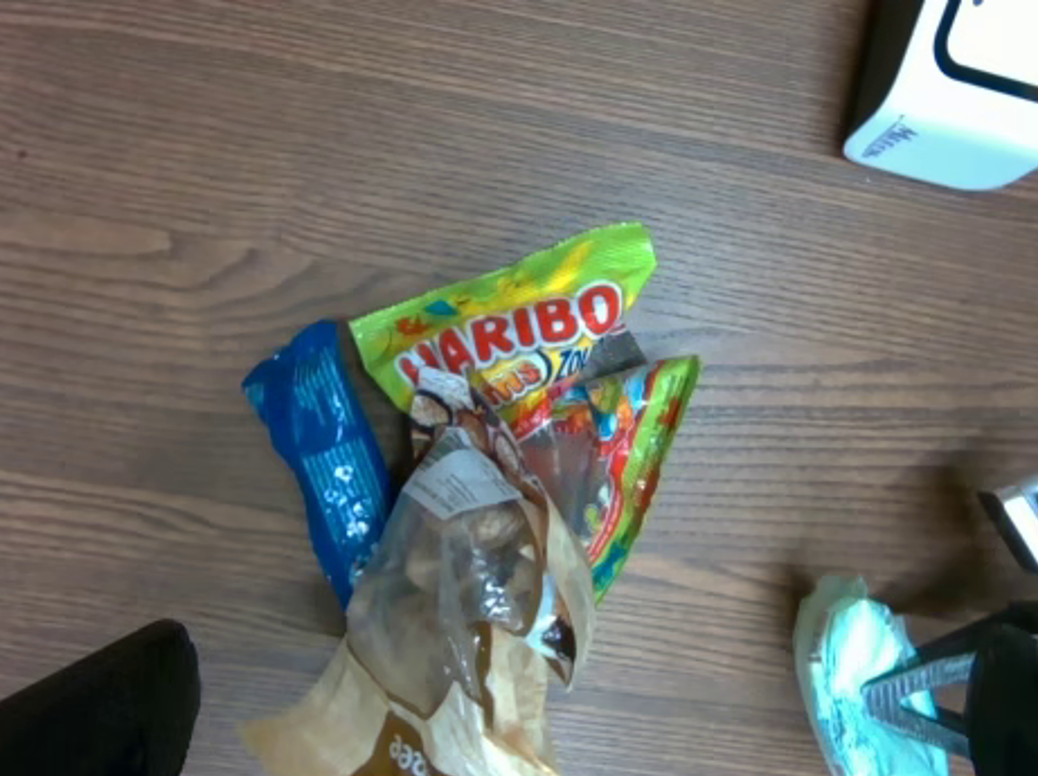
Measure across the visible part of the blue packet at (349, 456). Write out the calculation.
Physical size ≈ 3.7 cm
Opposite edges: (297, 479), (378, 444)
Size in the image = √((378 − 297)² + (479 − 444)²) = 88 px
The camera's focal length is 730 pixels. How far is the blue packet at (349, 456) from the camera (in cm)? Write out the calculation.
Depth = focal length × physical size / size in the image = 730 × 3.7 / 88 = 30.7 cm
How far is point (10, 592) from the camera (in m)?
0.34
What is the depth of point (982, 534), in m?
0.39
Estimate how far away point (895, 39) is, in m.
0.33
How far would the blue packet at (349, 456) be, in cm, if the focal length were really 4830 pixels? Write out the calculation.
Depth = focal length × physical size / size in the image = 4830 × 3.7 / 88 = 203.1 cm
